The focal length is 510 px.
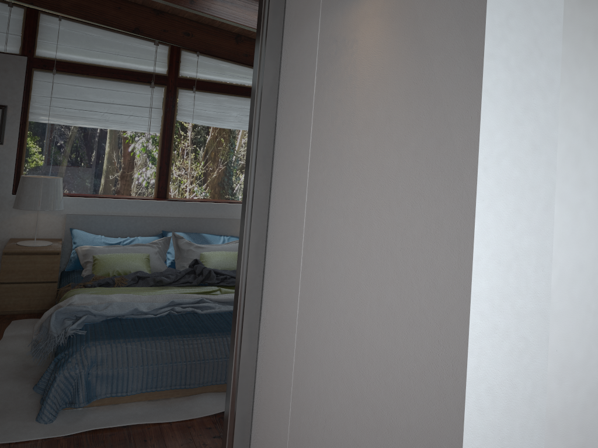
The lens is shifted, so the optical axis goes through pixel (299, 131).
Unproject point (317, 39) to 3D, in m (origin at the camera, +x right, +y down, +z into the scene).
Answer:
(0.05, -0.22, 1.23)

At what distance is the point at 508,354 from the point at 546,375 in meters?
0.09

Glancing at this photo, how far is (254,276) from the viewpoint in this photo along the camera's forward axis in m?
1.39

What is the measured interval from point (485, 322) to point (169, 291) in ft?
11.2

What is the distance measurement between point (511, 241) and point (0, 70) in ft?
16.4

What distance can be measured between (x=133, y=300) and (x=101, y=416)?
955 millimetres

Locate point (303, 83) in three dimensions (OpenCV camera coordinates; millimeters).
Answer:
(11, -121, 1284)

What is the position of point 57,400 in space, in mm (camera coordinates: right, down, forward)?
(-1231, 1371, 2597)

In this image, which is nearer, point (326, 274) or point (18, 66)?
point (326, 274)

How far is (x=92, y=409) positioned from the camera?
267cm

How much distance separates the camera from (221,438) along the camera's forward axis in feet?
8.28

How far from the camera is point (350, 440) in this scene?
938mm

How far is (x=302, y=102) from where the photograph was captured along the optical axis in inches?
50.4

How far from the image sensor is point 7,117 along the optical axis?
15.3 feet

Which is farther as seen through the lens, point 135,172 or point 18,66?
point 135,172

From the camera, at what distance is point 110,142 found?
203 inches

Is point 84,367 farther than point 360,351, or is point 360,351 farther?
point 84,367

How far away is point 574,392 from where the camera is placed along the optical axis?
5.12 feet

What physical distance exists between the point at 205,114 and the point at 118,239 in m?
1.56

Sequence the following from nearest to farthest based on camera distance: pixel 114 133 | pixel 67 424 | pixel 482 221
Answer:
pixel 482 221, pixel 67 424, pixel 114 133

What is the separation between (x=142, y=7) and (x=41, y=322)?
331cm

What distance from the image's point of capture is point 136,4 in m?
5.33

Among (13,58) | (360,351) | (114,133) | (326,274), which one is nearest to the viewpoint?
(360,351)
